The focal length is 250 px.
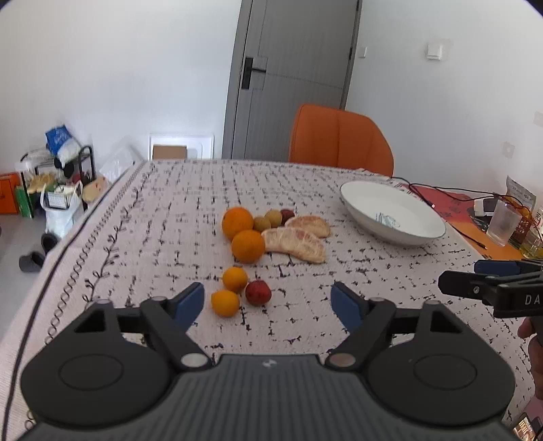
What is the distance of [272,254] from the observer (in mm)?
306

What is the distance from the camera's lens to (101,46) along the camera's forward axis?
111.0cm

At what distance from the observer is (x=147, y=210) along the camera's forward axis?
0.349 m

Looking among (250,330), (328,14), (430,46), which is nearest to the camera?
(250,330)

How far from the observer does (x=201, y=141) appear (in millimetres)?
1666

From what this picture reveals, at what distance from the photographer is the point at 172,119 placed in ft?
5.105

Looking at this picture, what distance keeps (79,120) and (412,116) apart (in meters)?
2.193

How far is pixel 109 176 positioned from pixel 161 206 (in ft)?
4.667

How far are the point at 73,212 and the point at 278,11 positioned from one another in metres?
1.913

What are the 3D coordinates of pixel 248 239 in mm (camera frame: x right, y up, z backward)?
(-23, -14, -275)

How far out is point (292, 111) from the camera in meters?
1.707

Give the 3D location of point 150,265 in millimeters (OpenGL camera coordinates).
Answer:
(-130, -43, -252)

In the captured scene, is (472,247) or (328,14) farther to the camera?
(328,14)

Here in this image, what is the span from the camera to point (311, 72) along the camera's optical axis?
1.571 meters

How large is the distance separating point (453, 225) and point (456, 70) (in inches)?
34.17

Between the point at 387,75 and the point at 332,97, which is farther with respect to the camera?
the point at 332,97

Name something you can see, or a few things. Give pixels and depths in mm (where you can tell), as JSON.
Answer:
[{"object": "dark red fruit", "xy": [287, 214], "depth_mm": 365}, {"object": "clear glass", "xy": [503, 223]}, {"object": "grey door", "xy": [298, 77], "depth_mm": 1580}, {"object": "small red fruit", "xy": [258, 292], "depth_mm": 225}, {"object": "worktop", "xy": [305, 305], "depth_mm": 241}]

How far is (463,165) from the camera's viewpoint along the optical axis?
841 millimetres
